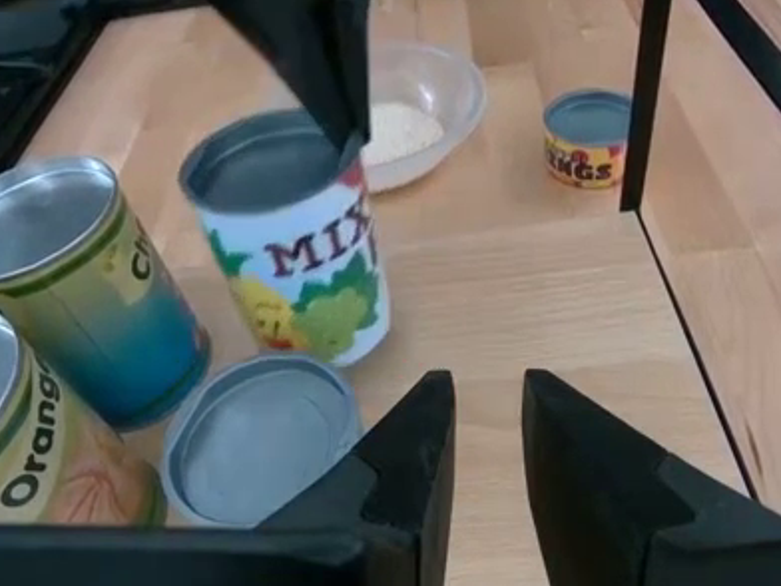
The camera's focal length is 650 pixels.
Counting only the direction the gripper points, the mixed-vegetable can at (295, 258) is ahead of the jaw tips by 12 cm.
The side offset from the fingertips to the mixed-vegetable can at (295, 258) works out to 5 cm to the left.
